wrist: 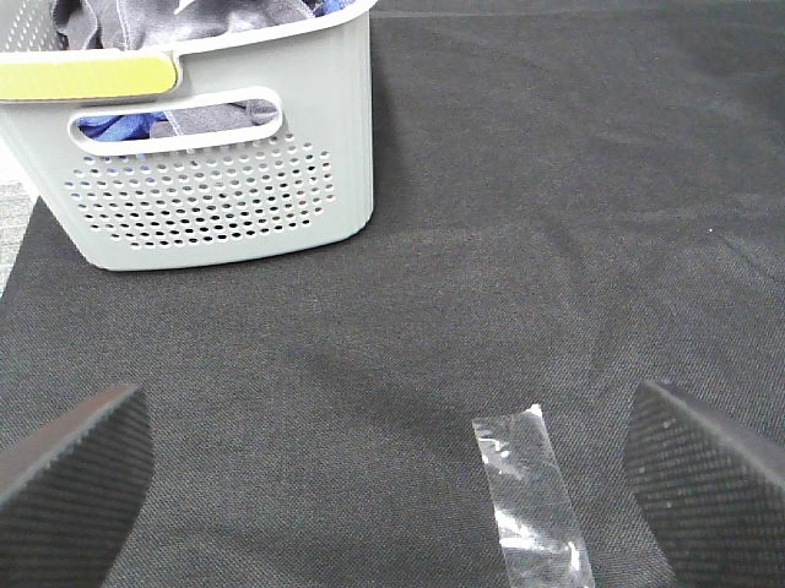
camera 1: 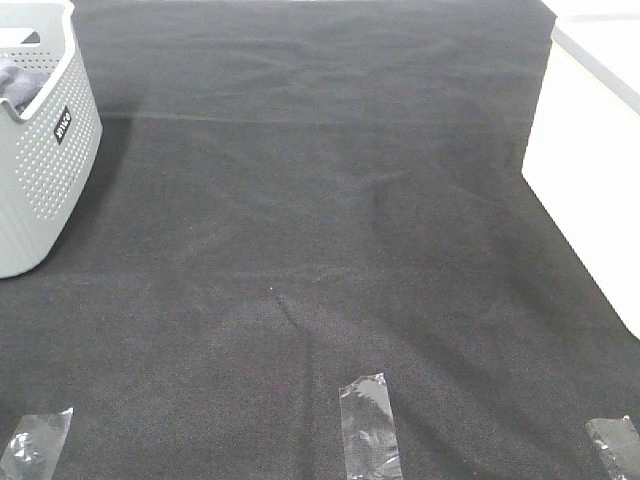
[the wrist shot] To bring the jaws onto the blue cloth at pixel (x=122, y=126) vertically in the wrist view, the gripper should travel 1.4cm up.
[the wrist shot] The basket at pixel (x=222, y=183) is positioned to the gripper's left.
